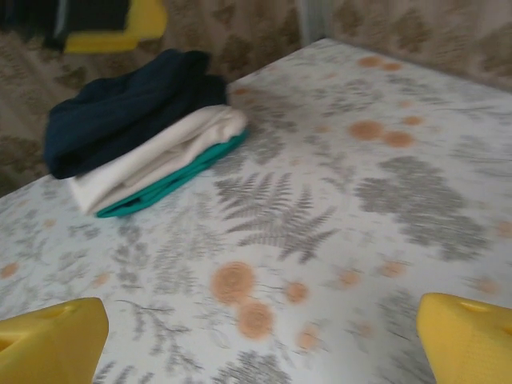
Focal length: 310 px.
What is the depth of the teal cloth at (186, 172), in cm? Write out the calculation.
Actual size ≈ 19.3 cm
Edge pixels: (109, 217), (245, 139)
Size in the image = √((245 - 109)² + (217 - 139)²) = 157 px
Depth = focal length · actual size / size in the image = 310 · 19.3 / 157 = 38.1 cm
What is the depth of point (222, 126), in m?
0.38
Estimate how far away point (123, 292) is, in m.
0.29
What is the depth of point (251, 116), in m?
0.46
